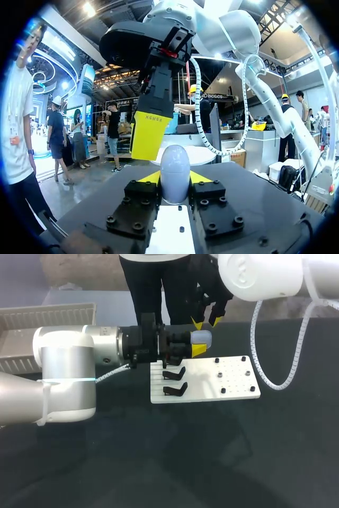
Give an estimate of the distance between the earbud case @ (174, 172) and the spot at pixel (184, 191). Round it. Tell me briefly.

Close to 2 cm.

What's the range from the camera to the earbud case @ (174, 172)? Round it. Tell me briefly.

8 cm, roughly.

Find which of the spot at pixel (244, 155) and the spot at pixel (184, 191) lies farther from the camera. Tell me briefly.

Probably the spot at pixel (244, 155).

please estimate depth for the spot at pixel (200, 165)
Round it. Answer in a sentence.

It's roughly 62 cm from the lens.

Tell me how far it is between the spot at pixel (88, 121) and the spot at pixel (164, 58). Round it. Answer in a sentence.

I'd say 746 cm.

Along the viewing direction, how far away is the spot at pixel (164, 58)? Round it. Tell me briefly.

Around 9 cm.

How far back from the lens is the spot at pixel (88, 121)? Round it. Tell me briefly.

Somewhere near 533 cm.

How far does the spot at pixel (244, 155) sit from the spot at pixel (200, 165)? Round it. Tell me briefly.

Close to 200 cm.

